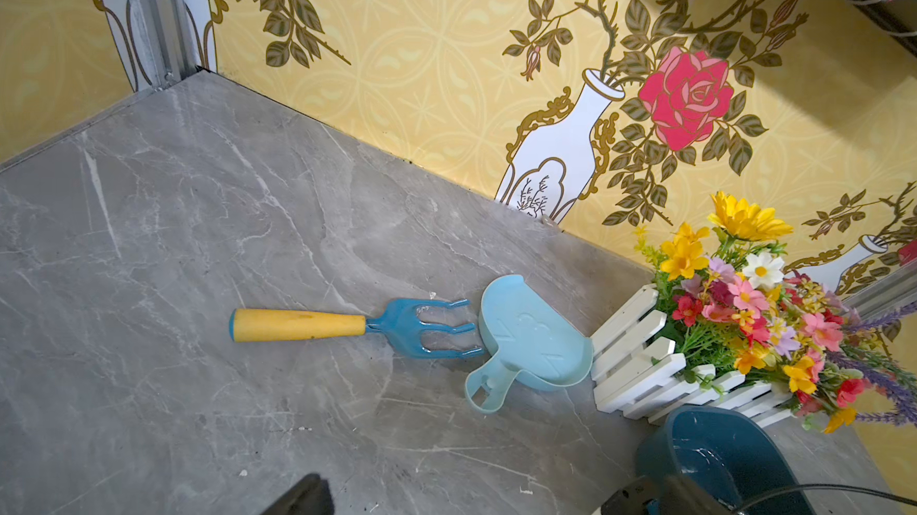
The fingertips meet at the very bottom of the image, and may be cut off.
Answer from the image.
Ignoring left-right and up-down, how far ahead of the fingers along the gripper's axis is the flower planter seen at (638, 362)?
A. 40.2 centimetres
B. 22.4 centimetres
B

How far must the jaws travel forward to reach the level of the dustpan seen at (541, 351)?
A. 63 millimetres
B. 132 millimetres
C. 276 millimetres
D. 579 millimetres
C

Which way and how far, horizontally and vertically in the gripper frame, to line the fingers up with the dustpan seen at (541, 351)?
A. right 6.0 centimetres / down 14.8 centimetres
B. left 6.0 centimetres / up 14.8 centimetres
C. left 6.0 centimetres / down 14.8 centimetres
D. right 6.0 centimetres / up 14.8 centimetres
A

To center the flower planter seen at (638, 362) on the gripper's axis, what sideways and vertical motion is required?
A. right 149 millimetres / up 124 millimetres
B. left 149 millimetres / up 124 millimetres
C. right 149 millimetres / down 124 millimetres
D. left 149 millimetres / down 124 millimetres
C

